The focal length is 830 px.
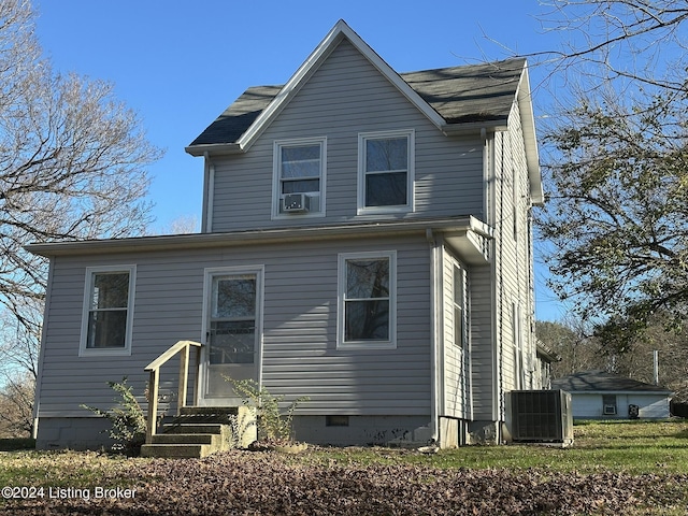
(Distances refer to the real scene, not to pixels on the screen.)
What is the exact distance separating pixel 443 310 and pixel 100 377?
6056 millimetres

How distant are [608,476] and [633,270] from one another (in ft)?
39.2

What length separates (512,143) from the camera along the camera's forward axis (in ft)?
59.8

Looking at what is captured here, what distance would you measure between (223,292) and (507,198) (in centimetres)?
646

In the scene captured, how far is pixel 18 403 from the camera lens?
101ft

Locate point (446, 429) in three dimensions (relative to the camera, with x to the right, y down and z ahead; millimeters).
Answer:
(1651, 2757, 13422)

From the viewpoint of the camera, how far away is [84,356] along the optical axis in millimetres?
14633

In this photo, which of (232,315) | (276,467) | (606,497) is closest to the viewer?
(606,497)

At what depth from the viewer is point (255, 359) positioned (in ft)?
45.6

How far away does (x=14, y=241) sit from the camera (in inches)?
845

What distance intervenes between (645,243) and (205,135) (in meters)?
10.2

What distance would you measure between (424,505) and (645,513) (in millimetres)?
1852

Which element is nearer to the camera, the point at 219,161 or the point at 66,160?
the point at 219,161

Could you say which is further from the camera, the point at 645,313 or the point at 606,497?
the point at 645,313

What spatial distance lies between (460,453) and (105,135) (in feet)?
47.5

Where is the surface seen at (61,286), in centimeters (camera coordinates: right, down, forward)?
(-504, 51, 1491)

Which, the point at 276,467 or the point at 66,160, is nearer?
the point at 276,467

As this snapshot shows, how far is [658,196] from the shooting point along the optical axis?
1895cm

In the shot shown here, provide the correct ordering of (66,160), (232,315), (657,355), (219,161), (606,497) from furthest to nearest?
(657,355) > (66,160) > (219,161) > (232,315) > (606,497)

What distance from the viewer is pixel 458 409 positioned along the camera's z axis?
46.1 feet

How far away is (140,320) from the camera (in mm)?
14469

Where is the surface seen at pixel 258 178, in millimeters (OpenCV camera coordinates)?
(-1691, -1564, 16516)

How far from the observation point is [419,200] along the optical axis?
1559cm
